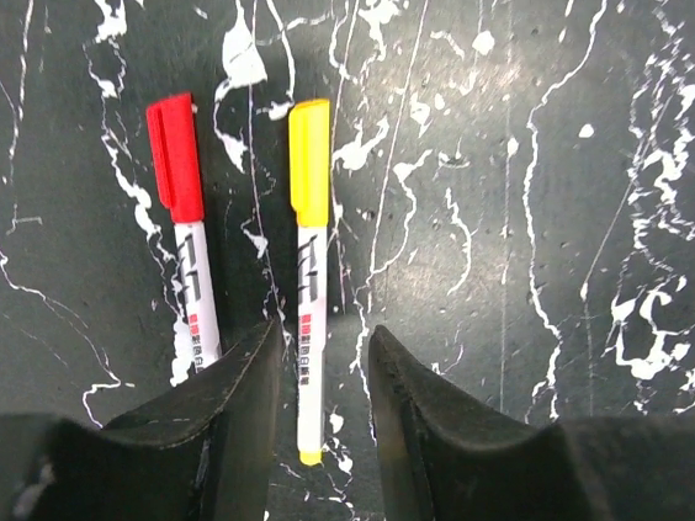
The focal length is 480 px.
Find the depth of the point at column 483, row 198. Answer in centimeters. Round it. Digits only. 18
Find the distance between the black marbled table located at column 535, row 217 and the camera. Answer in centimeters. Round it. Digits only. 18
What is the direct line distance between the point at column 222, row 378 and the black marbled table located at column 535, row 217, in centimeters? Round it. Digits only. 13
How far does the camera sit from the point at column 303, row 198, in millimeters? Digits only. 161
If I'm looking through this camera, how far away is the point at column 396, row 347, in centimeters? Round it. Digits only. 12
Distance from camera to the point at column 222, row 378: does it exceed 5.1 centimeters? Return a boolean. True
